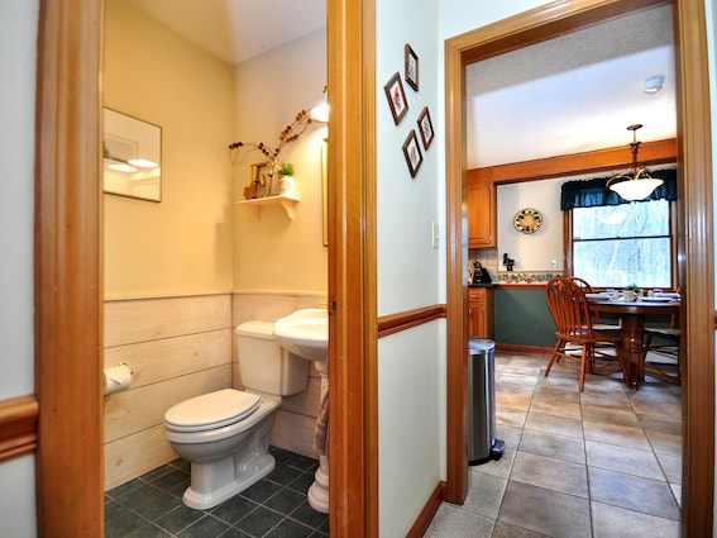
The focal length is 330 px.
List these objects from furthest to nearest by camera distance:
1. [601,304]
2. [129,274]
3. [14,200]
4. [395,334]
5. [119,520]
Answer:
[601,304]
[129,274]
[119,520]
[395,334]
[14,200]

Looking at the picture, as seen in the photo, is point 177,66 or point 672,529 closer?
point 672,529

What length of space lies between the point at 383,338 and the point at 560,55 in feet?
7.95

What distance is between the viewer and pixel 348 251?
38.5 inches

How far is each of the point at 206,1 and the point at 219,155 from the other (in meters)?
0.84

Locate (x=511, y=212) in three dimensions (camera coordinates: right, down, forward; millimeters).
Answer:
(2313, -854, 4868)

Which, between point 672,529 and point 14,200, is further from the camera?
point 672,529

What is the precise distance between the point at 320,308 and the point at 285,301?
0.97ft

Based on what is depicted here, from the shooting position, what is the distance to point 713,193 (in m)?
1.09

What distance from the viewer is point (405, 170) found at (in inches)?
49.1

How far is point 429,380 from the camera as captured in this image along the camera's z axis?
4.74 ft

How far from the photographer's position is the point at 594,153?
3831mm

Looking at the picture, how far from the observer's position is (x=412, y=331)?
4.22ft

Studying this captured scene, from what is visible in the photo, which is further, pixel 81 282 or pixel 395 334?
pixel 395 334

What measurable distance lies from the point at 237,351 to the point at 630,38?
3294 mm

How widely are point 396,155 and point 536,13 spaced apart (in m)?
0.95

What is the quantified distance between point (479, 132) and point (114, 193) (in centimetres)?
328

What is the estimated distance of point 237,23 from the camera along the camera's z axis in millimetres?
1961

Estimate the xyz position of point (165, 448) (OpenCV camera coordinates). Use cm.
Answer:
(-113, 105, 192)

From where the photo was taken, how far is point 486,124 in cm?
329

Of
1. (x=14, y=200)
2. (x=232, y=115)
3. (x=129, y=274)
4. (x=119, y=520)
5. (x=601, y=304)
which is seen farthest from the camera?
(x=601, y=304)

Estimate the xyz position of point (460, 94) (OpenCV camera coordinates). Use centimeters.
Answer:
(50, -84, 156)

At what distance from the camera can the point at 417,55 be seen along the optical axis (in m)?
1.39
